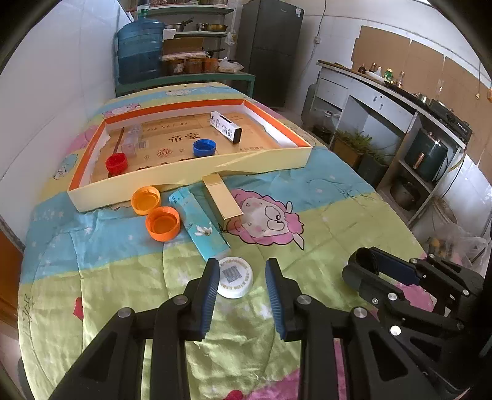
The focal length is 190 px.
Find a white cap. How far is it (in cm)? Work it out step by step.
Location: (235, 277)
Endpoints: (234, 299), (236, 256)
Span in pixels = sqrt((236 - 234)^2 + (299 - 256)^2) = 43 px
Real span: about 3.1 cm
Distance = focal length * real span / span in pixels = 190 * 3.1 / 43 = 13.7 cm
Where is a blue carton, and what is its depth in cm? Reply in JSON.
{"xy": [200, 225], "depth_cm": 15.3}
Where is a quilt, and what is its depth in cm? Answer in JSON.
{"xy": [323, 191], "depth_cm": 22.4}
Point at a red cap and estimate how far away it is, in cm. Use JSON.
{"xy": [116, 163], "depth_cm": 20.0}
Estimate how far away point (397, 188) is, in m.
0.943
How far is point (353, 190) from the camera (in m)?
0.237
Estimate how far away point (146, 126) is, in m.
0.294
